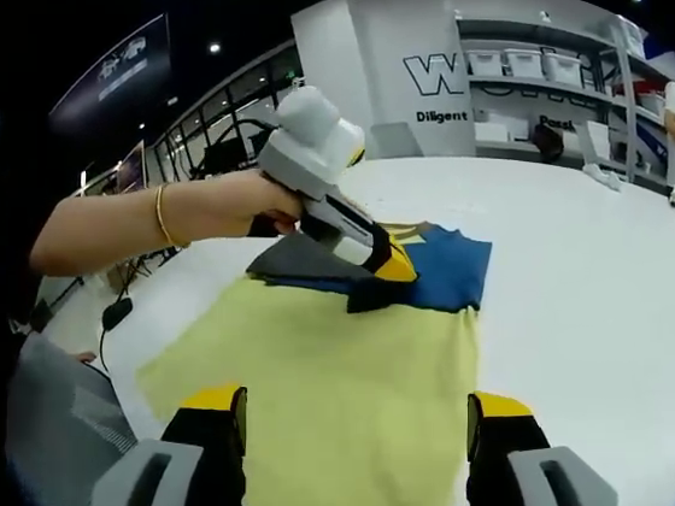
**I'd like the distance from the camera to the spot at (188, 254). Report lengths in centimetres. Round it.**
60 centimetres

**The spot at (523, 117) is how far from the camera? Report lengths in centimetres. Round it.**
170 centimetres

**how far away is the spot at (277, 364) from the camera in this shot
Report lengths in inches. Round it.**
9 inches

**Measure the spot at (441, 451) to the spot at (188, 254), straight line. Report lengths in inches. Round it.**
27 inches

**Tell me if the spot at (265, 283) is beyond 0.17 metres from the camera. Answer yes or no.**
yes

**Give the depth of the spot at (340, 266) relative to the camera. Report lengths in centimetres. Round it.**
34 centimetres

